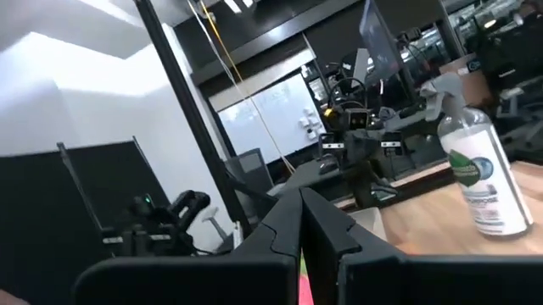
[request] Is point (16, 123) more distant from the camera than 4.7 m? True or false?
[reply] false
[request] How far apart are point (383, 58) and point (326, 50) in real space, point to point? Use m. Round it.
[reply] 2.7
[request] Looking at this photo, what's the depth of point (463, 74)? Use m. Round it.
[reply] 2.3
[request] What's the depth to point (55, 52)? Use m. Round it.
[reply] 2.7
[request] I need to know: is point (383, 58) nearer the camera than point (326, 50) is? True or false?
[reply] true
[request] Need depth of point (417, 13) from the camera. Use m. Round it.
[reply] 3.2
[request] What distance separates point (142, 238) from the camera? Use m. Round it.
[reply] 0.7
[request] Next, the distance between point (142, 238) and point (55, 52). Use m. Round it.
[reply] 3.0
